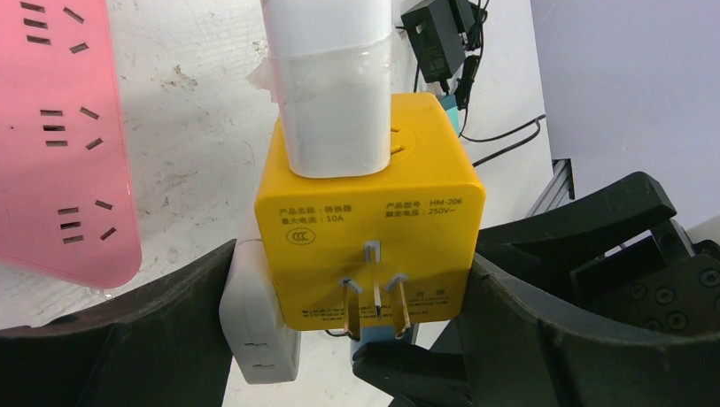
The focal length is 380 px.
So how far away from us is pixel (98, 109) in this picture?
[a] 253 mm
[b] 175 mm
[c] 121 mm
[b]
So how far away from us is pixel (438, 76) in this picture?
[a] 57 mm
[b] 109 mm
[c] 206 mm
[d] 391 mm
[d]
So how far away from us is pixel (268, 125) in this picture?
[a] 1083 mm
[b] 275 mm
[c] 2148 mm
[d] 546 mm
[b]
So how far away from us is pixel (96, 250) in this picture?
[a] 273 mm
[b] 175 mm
[b]
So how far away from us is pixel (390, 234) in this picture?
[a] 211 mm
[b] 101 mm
[b]
